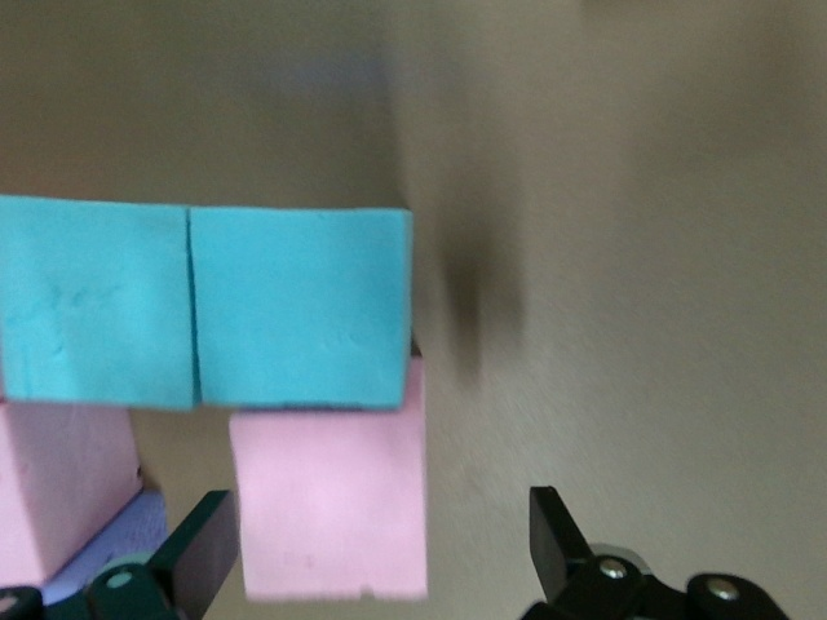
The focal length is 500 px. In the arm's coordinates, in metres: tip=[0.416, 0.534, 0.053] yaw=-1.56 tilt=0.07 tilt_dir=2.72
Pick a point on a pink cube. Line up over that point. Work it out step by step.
Pink cube: pixel (331, 497)
Going straight down, the gripper lands at: (383, 494)
Gap right in the image ≈ -0.016 m
Gap up in the image ≈ 0.002 m
Image right, in the arm's axes = (cos(yaw), sin(yaw)) = (cos(-1.56), sin(-1.56)) = (0.011, -1.000)
Image up, in the arm's axes = (-sin(yaw), cos(yaw)) = (1.000, 0.011)
Move = gap right × image right + gap up × image up = -0.016 × (0.011, -1.000) + 0.002 × (1.000, 0.011) = (0.002, 0.016) m
Target = tip + move = (0.416, 0.534) + (0.002, 0.016) = (0.418, 0.550) m
Distance to move = √(0.002² + 0.016²) = 0.016 m
Lined up before the move (within 0.02 m)? 0.016 < 0.02, so yes
